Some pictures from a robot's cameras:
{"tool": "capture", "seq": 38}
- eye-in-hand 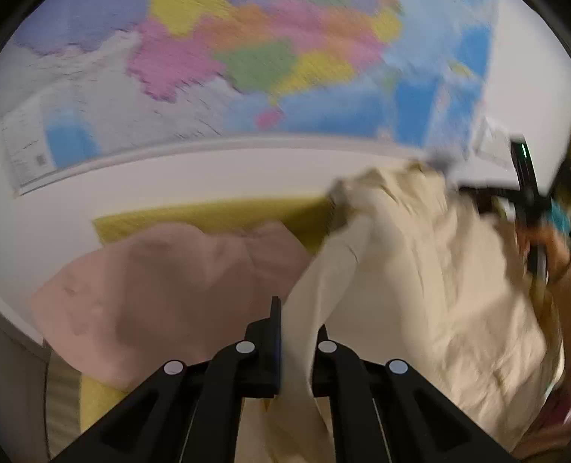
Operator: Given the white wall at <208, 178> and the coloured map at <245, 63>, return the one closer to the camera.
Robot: The coloured map.
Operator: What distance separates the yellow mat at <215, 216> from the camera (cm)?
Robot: 33.7 centimetres.
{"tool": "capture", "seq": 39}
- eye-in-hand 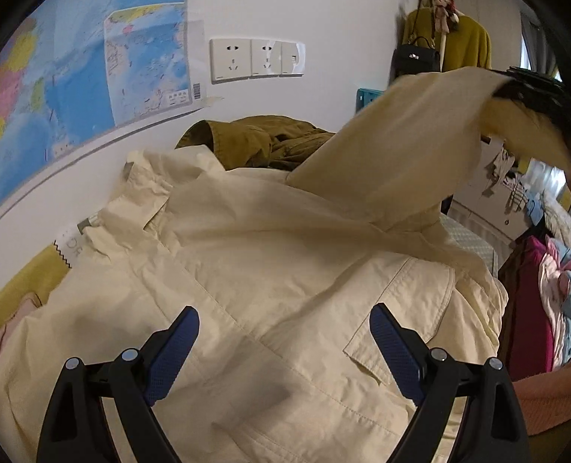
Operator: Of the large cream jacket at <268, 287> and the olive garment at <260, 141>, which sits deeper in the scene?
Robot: The olive garment.
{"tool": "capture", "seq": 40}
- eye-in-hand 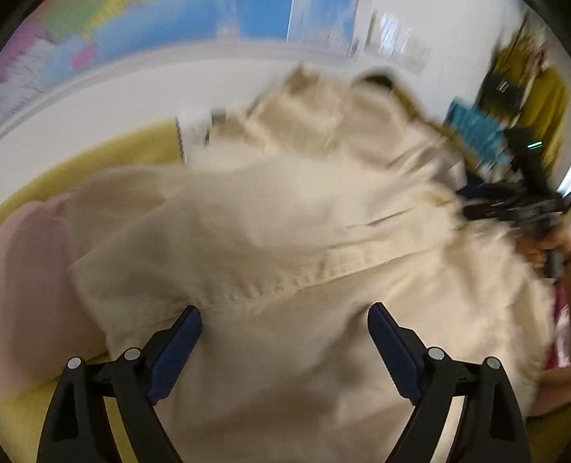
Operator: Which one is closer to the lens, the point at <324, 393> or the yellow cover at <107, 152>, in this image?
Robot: The point at <324, 393>.
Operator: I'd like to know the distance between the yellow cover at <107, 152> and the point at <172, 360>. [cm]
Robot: 26.5 centimetres.
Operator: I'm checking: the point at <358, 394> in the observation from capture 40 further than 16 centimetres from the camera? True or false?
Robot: False.
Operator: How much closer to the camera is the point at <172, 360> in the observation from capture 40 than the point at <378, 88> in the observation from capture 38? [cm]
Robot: 19.4 centimetres.
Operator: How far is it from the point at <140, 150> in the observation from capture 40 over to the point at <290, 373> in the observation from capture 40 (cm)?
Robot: 28.0 centimetres.
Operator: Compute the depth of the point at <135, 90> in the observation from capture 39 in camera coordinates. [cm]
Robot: 22.7 centimetres.
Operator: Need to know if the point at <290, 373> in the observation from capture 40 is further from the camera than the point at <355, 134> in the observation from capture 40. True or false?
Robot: False.
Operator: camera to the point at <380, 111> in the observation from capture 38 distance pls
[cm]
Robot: 29.4 centimetres.
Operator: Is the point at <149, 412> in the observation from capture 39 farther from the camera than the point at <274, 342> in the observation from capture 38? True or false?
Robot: False.
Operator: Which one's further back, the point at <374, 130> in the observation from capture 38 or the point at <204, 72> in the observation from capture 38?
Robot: The point at <374, 130> in the observation from capture 38.
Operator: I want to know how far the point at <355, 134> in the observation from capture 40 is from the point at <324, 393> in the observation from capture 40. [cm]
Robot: 26.0 centimetres.
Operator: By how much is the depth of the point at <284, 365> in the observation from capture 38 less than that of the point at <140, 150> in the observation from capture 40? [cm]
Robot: 15.4 centimetres.
